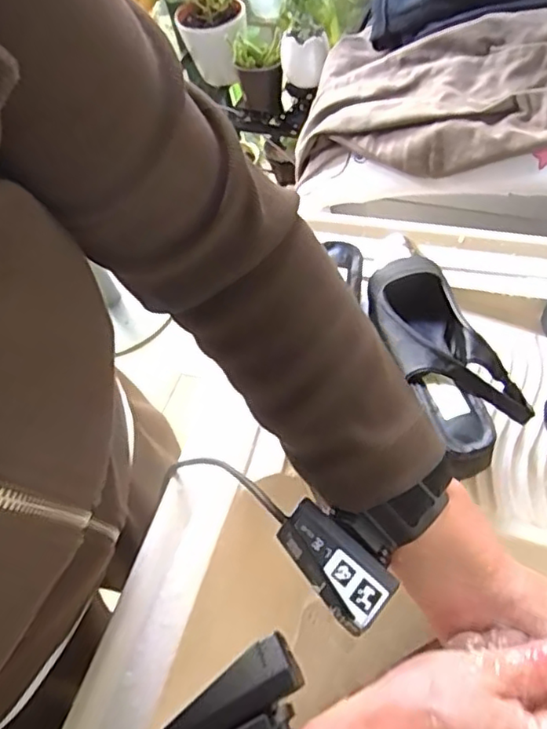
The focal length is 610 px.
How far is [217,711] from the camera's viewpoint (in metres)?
0.336

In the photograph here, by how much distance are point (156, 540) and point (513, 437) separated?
303mm

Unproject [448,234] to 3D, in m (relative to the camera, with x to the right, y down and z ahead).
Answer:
(0.187, -0.139, 0.610)

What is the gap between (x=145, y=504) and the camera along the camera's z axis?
1.868ft

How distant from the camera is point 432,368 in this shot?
19.78 inches

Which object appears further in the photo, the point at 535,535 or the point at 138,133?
the point at 535,535

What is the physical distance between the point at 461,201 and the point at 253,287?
43.0 centimetres

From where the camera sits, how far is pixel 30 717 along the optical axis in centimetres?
46.1

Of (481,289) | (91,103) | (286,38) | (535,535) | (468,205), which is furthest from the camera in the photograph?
(286,38)

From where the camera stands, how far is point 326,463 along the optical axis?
348mm

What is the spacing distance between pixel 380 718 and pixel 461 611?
0.254 ft

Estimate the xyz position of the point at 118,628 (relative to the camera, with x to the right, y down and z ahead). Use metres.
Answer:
(-0.101, 0.177, 0.472)

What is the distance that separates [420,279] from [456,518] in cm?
27.2

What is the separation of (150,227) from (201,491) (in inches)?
10.42

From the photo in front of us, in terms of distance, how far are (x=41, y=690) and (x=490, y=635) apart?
0.302m

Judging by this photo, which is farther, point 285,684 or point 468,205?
point 468,205

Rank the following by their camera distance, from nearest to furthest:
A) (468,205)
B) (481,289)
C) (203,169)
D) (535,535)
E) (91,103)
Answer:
(91,103)
(203,169)
(535,535)
(481,289)
(468,205)

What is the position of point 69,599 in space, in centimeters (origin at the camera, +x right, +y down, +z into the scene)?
(-11.5, 13.4, 40.6)

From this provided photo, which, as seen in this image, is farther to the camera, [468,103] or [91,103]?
[468,103]

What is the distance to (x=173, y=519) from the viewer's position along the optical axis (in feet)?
1.649

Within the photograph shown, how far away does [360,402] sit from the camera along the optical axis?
33.8cm

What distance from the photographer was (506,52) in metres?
0.609

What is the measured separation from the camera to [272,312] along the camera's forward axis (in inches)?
12.83
